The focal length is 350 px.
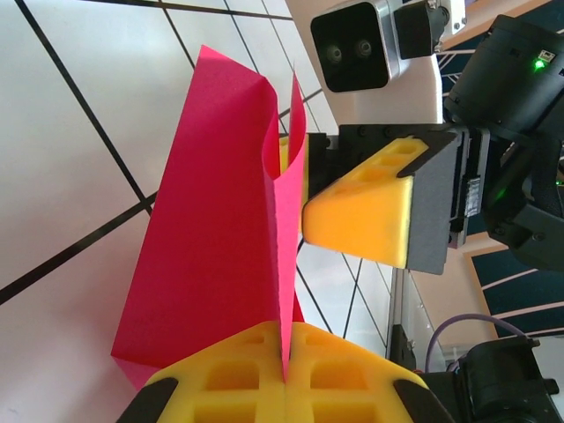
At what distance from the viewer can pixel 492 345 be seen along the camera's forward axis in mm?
357

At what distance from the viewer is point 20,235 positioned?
0.385 feet

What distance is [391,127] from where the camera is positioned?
0.177 metres

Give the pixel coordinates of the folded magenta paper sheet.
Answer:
(211, 247)

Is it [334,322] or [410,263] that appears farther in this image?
[334,322]

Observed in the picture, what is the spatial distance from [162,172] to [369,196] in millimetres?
113

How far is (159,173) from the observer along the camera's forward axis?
7.12 inches

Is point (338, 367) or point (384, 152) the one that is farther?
point (384, 152)

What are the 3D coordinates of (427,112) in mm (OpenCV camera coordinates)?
(73, -50, 172)

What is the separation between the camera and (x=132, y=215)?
159 mm

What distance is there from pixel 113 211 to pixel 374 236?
0.361 feet

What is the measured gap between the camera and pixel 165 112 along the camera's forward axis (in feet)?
0.646

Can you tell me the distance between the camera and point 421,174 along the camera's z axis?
0.125 meters

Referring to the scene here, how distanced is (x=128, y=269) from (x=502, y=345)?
37.0 cm

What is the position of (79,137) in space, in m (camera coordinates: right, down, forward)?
(-0.085, -0.032, 0.147)

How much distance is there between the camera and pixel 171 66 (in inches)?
8.40

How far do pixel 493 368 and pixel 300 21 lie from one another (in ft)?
1.594

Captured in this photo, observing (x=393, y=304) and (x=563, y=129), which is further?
(x=393, y=304)
